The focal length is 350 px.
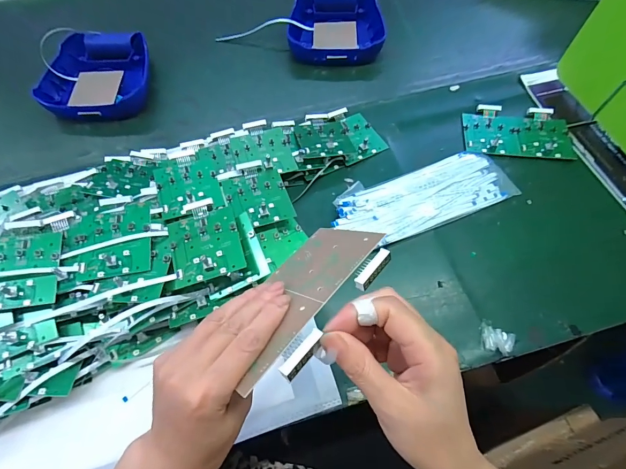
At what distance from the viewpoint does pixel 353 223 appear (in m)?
0.457

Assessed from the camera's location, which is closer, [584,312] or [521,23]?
[584,312]

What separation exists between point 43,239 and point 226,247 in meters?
0.198

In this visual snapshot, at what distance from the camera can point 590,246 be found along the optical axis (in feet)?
1.528

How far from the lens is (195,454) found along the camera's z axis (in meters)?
0.212

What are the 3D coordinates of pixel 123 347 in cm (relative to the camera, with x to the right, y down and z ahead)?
(-20.7, 12.3, 38.0)

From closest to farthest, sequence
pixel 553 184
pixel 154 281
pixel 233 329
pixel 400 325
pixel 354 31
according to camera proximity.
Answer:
pixel 400 325 → pixel 233 329 → pixel 154 281 → pixel 553 184 → pixel 354 31

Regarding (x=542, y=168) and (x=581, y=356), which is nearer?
(x=542, y=168)

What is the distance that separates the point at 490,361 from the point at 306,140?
1.184 ft

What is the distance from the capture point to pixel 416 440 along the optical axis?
195 mm

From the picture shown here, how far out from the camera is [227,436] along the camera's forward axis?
0.221 metres

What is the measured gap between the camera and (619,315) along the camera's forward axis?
0.420m

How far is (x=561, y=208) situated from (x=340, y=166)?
0.996 ft

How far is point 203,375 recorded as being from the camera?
20.9 cm

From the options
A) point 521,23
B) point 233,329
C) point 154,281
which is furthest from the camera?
point 521,23

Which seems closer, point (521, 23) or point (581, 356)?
point (521, 23)

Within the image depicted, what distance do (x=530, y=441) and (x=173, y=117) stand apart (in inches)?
36.62

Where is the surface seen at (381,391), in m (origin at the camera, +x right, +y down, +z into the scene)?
(0.038, 0.089, 0.203)

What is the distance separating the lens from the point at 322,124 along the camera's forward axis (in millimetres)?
539

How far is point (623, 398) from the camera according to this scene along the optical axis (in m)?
1.004

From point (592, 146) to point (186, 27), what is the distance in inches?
32.08

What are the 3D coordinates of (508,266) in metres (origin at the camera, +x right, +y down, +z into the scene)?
(0.243, 0.039, 0.450)

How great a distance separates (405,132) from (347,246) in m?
0.343
